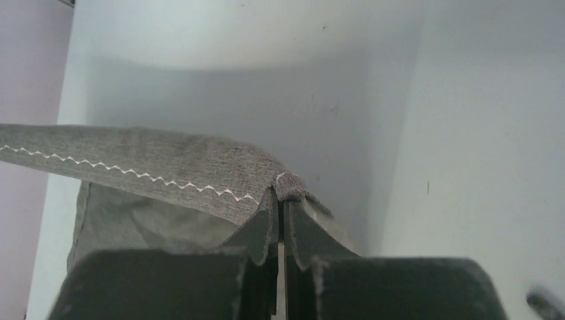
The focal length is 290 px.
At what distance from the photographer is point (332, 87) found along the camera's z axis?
0.299m

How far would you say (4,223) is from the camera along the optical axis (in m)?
0.549

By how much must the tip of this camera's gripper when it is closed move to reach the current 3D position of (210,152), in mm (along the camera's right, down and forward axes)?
(-49, -22, 47)

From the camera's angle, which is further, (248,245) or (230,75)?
(230,75)

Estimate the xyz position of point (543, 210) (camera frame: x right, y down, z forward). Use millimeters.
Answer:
(199, 39, 219)

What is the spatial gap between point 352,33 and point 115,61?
1.259 feet

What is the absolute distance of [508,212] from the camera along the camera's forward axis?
228mm

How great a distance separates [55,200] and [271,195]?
1.862 ft

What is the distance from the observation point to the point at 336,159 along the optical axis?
292mm

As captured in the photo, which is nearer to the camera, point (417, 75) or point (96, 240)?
point (417, 75)

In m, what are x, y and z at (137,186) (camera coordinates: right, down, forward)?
(-0.109, 0.019, 0.212)

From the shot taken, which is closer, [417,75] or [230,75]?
[417,75]

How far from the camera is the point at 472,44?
24.5 cm

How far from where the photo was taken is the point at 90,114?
0.482 m

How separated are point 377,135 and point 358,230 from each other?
0.308 ft

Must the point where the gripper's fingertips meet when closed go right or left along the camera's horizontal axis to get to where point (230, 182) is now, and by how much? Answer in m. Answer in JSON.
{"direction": "left", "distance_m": 0.033}

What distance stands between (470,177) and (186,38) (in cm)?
37.8

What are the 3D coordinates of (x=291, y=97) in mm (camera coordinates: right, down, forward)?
(7, -69, 318)

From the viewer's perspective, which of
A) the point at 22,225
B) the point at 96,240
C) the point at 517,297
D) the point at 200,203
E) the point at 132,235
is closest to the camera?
the point at 200,203

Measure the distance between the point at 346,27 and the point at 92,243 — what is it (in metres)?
0.488

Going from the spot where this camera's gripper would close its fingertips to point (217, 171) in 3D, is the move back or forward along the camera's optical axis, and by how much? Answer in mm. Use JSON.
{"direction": "forward", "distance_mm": 39}

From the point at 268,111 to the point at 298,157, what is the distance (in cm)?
6.7

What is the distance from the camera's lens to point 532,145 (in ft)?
0.735

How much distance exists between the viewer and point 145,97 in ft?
1.391

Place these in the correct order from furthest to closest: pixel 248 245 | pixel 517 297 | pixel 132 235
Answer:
pixel 132 235, pixel 517 297, pixel 248 245

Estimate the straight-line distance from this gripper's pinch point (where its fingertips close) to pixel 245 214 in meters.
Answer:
0.038

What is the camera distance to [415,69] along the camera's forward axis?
0.264 m
